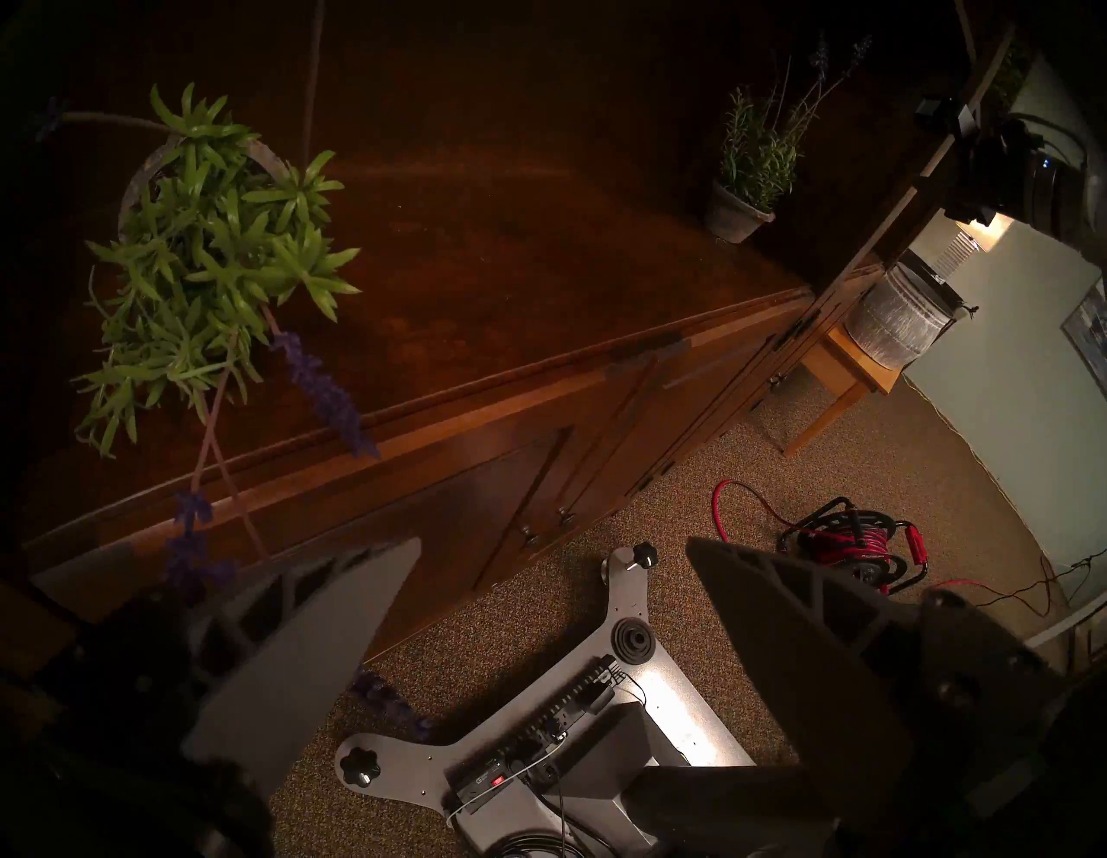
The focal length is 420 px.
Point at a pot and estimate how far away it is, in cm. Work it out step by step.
Position in the image: (732, 219)
Endpoints: (720, 237), (742, 201)
Size in pixels = √((742 − 720)² + (237 − 201)²) = 42 px
True size ≈ 5.3 cm
Distance from the camera = focal length × true size ÷ size in pixels = 420 × 5.3 ÷ 42 = 53.0 cm
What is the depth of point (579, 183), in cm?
49.9
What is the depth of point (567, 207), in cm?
44.7
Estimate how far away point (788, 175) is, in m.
0.46
